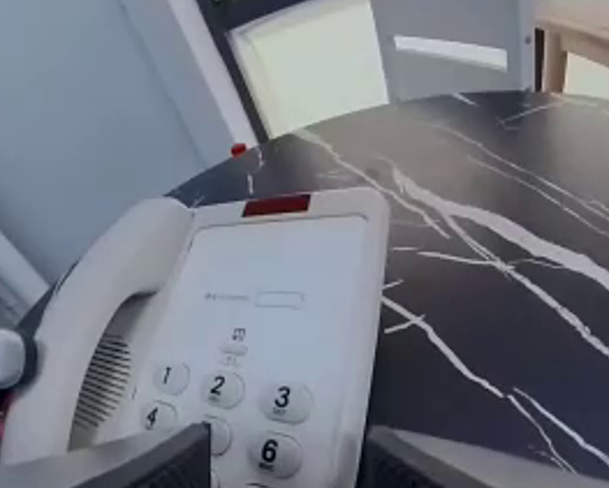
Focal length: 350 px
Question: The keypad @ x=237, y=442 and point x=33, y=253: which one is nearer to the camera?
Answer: the keypad @ x=237, y=442

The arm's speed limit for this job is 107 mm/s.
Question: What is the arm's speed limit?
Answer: The arm's speed limit is 107 mm/s.

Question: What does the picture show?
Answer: A white corded telephone sits on a dark table with white marble-like veins, with gripper fingers at the bottom edge.

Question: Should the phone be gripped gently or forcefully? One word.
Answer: Gently

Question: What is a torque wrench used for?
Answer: A torque wrench is used to tighten a fastener to a set torque.

